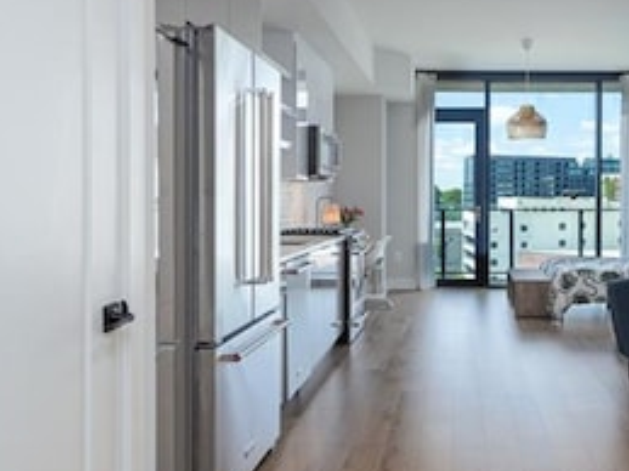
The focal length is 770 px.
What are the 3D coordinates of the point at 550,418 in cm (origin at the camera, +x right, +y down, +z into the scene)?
(127, 99, 403)

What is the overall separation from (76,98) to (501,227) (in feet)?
29.1

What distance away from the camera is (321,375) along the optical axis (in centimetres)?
523

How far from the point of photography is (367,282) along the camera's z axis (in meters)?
7.98

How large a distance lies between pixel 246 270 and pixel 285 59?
336 cm

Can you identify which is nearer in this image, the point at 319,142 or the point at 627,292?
the point at 627,292

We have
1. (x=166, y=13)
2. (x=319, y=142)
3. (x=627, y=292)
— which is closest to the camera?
(x=166, y=13)

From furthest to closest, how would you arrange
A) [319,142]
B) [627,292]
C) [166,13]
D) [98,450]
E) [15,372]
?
[319,142]
[627,292]
[166,13]
[98,450]
[15,372]

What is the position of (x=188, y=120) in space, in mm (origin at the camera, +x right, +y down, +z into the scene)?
(-429, -411, 2820)

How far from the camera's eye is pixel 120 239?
2071 mm

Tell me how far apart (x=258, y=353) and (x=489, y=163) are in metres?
7.37

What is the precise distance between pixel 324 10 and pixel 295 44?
0.59 m

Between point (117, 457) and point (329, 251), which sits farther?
point (329, 251)

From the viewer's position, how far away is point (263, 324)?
3.49 m

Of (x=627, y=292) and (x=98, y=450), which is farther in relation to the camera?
(x=627, y=292)

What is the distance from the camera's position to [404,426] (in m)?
4.00

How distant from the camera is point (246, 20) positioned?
3.58 metres

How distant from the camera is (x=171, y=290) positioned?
2.78 meters

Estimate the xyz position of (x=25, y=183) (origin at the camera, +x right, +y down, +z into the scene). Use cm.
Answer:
(-57, -11, 166)

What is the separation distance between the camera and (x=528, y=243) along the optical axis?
1012 cm

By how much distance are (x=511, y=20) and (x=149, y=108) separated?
220 inches

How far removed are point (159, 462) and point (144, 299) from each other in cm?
74

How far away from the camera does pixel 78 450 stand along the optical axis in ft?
6.29
